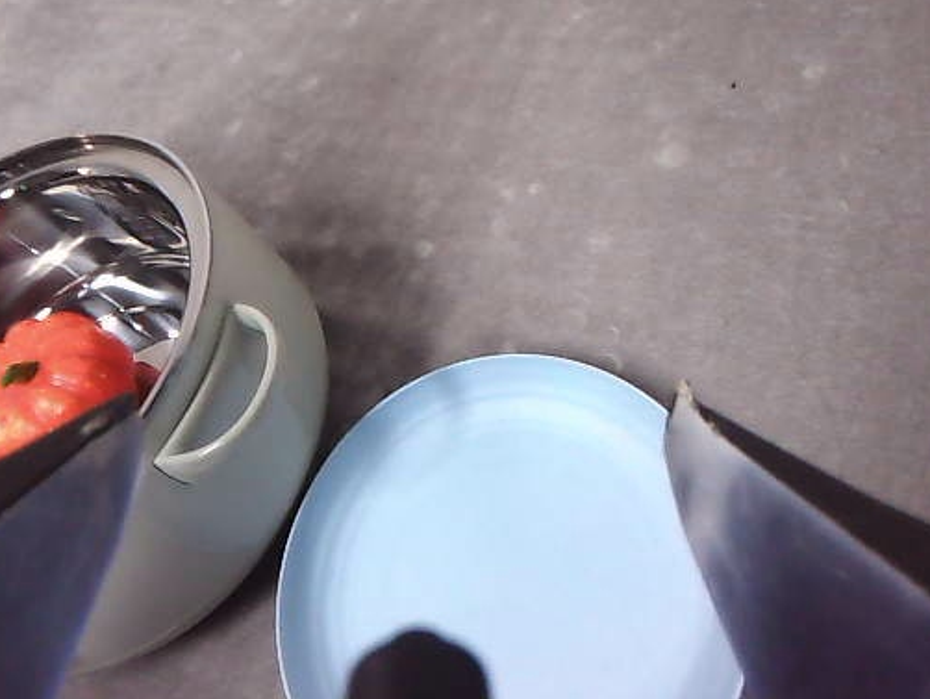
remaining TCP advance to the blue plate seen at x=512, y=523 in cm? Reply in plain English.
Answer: The axial distance from the jaws to the blue plate is 19.4 cm.
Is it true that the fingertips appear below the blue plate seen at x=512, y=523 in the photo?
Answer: No.
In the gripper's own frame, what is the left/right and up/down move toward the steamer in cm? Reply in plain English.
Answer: The alignment correction needed for the steamer in the gripper's own frame is 8.2 cm left and 11.1 cm down.
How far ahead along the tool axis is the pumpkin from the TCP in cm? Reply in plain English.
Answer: Projected onto the approach axis, the distance from the fingertips to the pumpkin comes to 22.7 cm.
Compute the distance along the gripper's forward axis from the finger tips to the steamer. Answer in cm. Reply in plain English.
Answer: Moving straight along its axis, the tool tip reaches the level of the steamer after 17.0 cm.
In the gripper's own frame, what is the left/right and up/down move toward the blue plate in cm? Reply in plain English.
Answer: The horizontal and vertical correction to target the blue plate is 4.9 cm right and 17.9 cm down.
